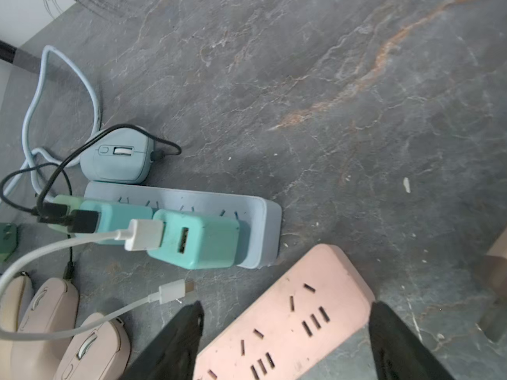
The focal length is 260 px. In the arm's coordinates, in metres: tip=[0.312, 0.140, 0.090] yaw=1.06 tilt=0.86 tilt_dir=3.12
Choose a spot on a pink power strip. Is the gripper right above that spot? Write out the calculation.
Pink power strip: pixel (310, 312)
Spot straight below the gripper: (335, 294)
Error right in the image ≈ -0.015 m
Error up in the image ≈ -0.010 m
Image right, in the arm's axes = (cos(yaw), sin(yaw)) = (cos(1.06), sin(1.06)) = (0.489, 0.872)
Image up, in the arm's axes = (-sin(yaw), cos(yaw)) = (-0.872, 0.489)
Move = error right * image right + error up * image up = -0.015 * (0.489, 0.872) + (-0.010) * (-0.872, 0.489) = (0.001, -0.018) m
Target = tip + move = (0.312, 0.140) + (0.001, -0.018) = (0.313, 0.122) m
Distance to move = sqrt(0.001^2 + (-0.018)^2) = 0.018 m
Lined up (within 0.02 m)? 0.018 < 0.02, so yes
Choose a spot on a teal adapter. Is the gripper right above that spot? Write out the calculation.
Teal adapter: pixel (200, 239)
Spot straight below the gripper: (335, 294)
Error right in the image ≈ -0.056 m
Error up in the image ≈ 0.026 m
Image right, in the arm's axes = (cos(yaw), sin(yaw)) = (cos(1.06), sin(1.06)) = (0.489, 0.872)
Image up, in the arm's axes = (-sin(yaw), cos(yaw)) = (-0.872, 0.489)
Move = error right * image right + error up * image up = -0.056 * (0.489, 0.872) + 0.026 * (-0.872, 0.489) = (-0.050, -0.036) m
Target = tip + move = (0.312, 0.140) + (-0.050, -0.036) = (0.262, 0.104) m
Distance to move = sqrt((-0.050)^2 + (-0.036)^2) = 0.062 m
Lined up (within 0.02 m)? 0.062 >= 0.02, so no
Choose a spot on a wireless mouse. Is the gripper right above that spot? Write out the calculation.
Wireless mouse: pixel (96, 356)
Spot straight below the gripper: (335, 294)
Error right in the image ≈ -0.212 m
Error up in the image ≈ -0.063 m
Image right, in the arm's axes = (cos(yaw), sin(yaw)) = (cos(1.06), sin(1.06)) = (0.489, 0.872)
Image up, in the arm's axes = (-sin(yaw), cos(yaw)) = (-0.872, 0.489)
Move = error right * image right + error up * image up = -0.212 * (0.489, 0.872) + (-0.063) * (-0.872, 0.489) = (-0.049, -0.216) m
Target = tip + move = (0.312, 0.140) + (-0.049, -0.216) = (0.263, -0.076) m
Distance to move = sqrt((-0.049)^2 + (-0.216)^2) = 0.221 m
Lined up (within 0.02 m)? 0.221 >= 0.02, so no
